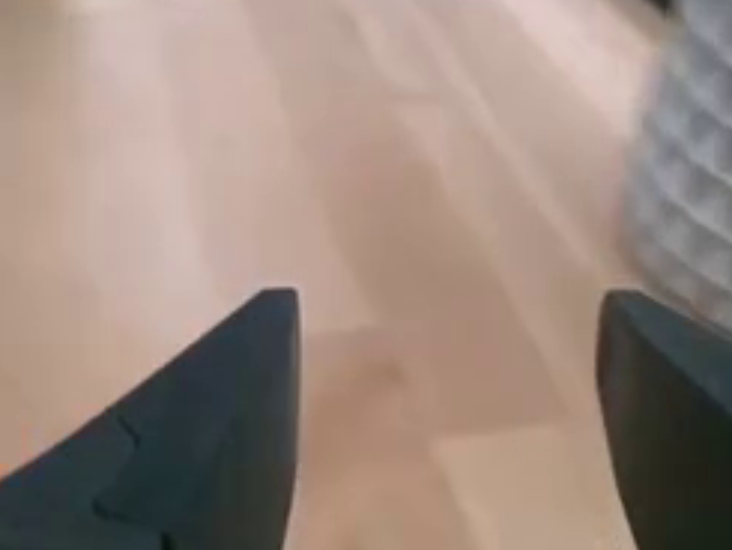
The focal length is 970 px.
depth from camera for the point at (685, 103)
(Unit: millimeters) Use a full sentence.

The camera sees the point at (685, 103) at a depth of 324mm.

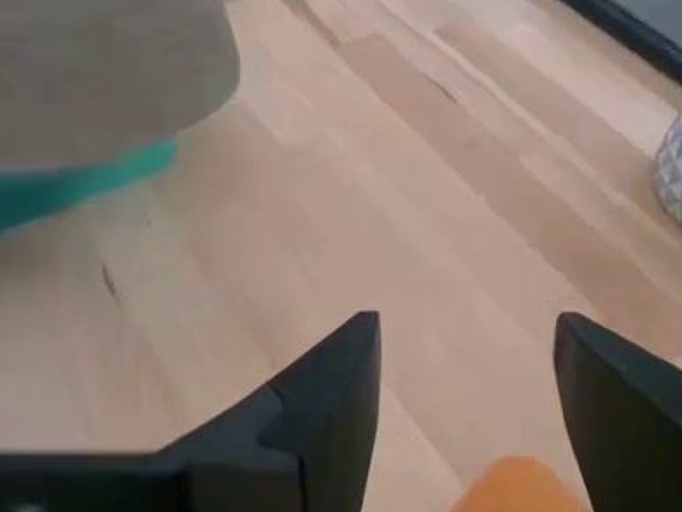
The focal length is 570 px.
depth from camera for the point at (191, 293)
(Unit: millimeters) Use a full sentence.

The camera sees the point at (191, 293) at a depth of 365mm.

